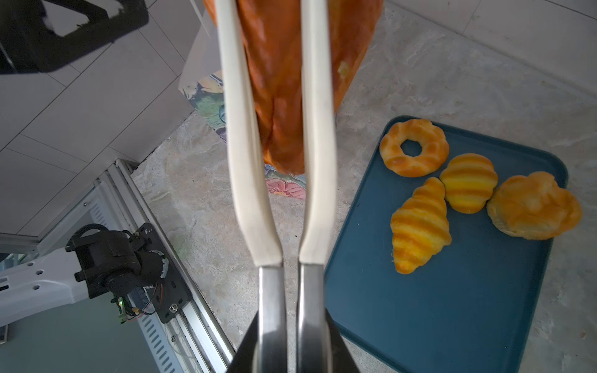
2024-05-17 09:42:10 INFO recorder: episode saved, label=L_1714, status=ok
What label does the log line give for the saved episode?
L_1714
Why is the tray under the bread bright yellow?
The tray isn't yellow; it is a dark blue-teal colour.
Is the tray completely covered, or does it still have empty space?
It still has plenty of empty space.
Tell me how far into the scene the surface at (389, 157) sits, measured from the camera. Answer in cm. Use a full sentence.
The distance from the camera to the surface at (389, 157) is 36.6 centimeters.
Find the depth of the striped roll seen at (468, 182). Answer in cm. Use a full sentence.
Along the camera's viewing axis, the striped roll seen at (468, 182) is 31.1 centimeters out.
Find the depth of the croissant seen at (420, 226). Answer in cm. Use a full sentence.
In camera coordinates, the croissant seen at (420, 226) has a depth of 30.7 centimeters.
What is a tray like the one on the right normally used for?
It is normally used for holding, carrying or serving things such as food.
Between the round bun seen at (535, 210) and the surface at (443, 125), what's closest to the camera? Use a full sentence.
Of the round bun seen at (535, 210) and the surface at (443, 125), the camera is closer to the round bun seen at (535, 210).
